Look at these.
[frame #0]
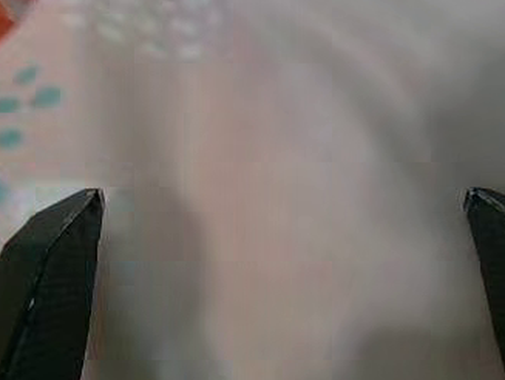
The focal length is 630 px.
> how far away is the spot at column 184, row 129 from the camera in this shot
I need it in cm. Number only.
13.1
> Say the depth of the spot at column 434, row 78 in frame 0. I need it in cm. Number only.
13.6
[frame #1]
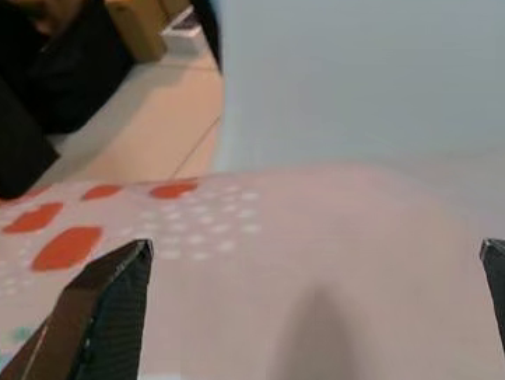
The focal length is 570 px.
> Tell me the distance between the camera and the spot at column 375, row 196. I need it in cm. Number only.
23.6
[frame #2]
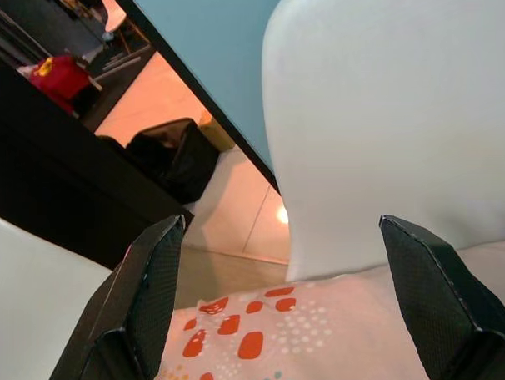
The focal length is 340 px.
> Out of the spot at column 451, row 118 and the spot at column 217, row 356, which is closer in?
spot at column 451, row 118
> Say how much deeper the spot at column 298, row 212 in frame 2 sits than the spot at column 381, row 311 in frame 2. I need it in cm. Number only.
14.4
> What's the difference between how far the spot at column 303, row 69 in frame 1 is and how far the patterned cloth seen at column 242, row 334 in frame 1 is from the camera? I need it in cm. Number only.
19.1
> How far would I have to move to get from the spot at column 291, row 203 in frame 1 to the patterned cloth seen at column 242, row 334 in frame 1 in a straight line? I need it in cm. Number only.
8.1
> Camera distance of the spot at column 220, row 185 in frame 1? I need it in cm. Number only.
28.2
